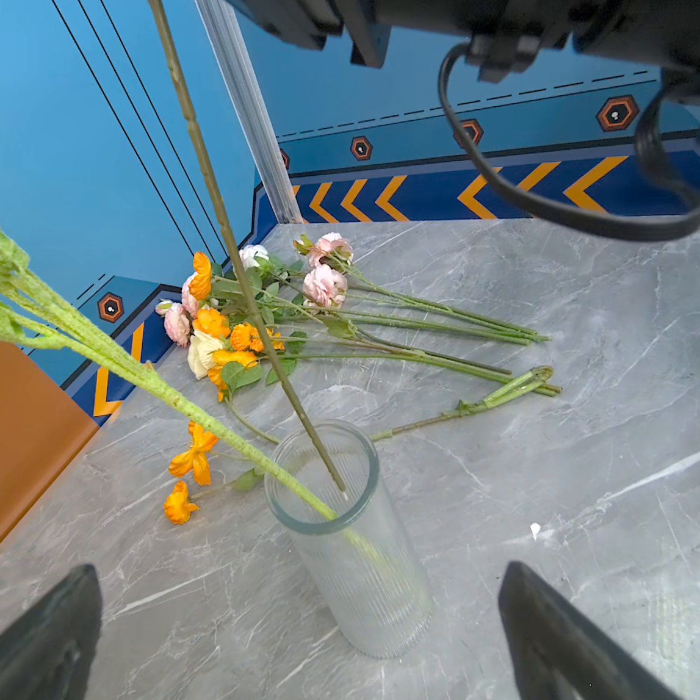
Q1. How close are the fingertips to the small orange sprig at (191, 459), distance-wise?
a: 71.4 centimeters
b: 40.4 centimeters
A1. b

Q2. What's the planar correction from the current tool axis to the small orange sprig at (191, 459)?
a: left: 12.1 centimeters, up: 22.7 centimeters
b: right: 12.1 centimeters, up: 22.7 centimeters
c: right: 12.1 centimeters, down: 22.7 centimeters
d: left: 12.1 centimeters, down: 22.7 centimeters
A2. d

